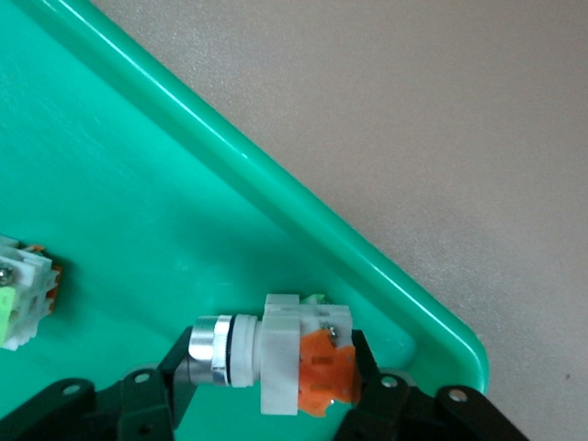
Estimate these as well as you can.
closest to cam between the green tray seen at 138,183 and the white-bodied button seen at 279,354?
The white-bodied button, by the look of it.
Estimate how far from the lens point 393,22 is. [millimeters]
Depth: 148 millimeters.
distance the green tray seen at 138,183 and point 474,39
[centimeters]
Close to 15.8 centimeters.
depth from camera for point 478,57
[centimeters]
Around 15.2 centimeters.
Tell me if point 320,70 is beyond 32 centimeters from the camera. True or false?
False
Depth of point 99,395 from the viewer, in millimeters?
Depth: 111 millimeters.
